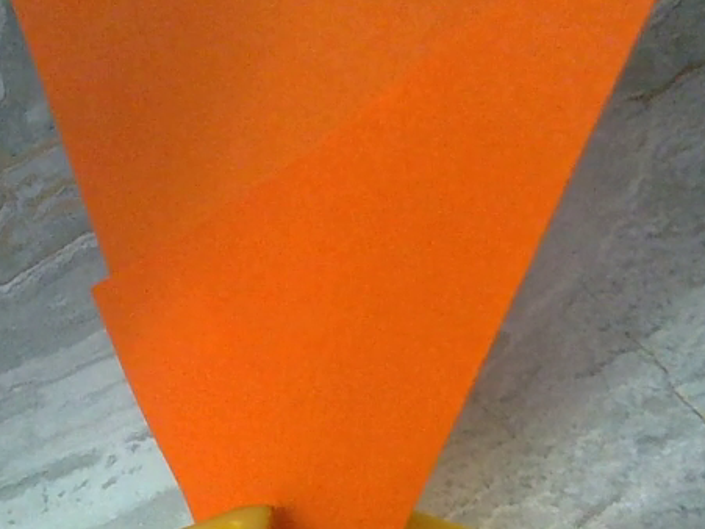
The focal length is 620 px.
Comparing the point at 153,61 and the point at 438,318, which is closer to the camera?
the point at 438,318

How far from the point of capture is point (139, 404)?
0.106 meters

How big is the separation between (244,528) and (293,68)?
0.069 metres

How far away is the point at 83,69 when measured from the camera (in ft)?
0.346

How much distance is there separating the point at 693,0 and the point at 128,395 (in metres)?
0.116

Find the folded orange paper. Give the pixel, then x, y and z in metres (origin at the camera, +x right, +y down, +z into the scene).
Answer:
[316,213], at (-0.005, -0.007, 0.086)

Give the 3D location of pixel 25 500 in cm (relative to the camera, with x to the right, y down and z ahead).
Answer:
(-6.2, 4.4, 10.8)

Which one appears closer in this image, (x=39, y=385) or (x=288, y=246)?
(x=288, y=246)

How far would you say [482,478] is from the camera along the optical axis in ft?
0.341

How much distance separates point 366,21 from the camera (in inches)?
3.82

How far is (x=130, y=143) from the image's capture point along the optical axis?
0.341 feet

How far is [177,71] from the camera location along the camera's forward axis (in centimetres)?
10.2

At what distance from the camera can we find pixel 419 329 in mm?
75

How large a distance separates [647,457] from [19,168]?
0.399 ft

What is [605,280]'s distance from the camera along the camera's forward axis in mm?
104

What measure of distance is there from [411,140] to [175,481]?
73 mm

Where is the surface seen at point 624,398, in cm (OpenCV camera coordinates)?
(4.5, 2.2, 10.3)

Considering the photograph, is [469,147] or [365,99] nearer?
[469,147]
